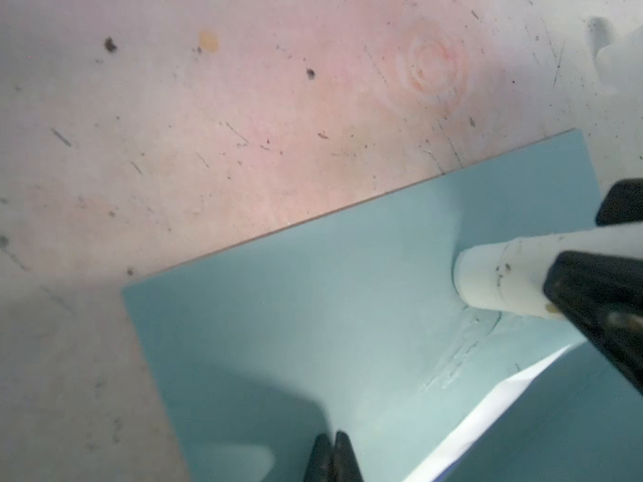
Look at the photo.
Input: Please tell me the depth of the teal envelope located at (330, 298) as seen from the camera.
[A] 0.176 meters
[B] 0.102 meters
[C] 0.059 meters
[D] 0.306 meters
Output: [B]
Input: distance from camera to the translucent cap located at (632, 53)?
[A] 0.175 meters
[B] 0.277 meters
[C] 0.438 meters
[D] 0.692 meters
Output: [A]
Input: What's the camera's distance to the letter located at (476, 430)?
[A] 0.243 meters
[B] 0.118 meters
Output: [B]
Input: Need depth of the spot at pixel (434, 379) from the camera.
[A] 0.208 meters
[B] 0.701 meters
[C] 0.382 meters
[D] 0.113 meters
Output: [D]
Input: Find the depth of the spot at pixel (314, 120).
[A] 0.110 meters
[B] 0.023 meters
[C] 0.241 meters
[D] 0.050 meters
Output: [A]
Input: Checking: how far is the spot at pixel (577, 274) from my camera right now?
[A] 0.048 meters
[B] 0.070 meters
Output: [B]
Input: Compute the depth of the spot at pixel (314, 454) in camera coordinates.
[A] 0.039 meters
[B] 0.081 meters
[C] 0.018 meters
Output: [B]
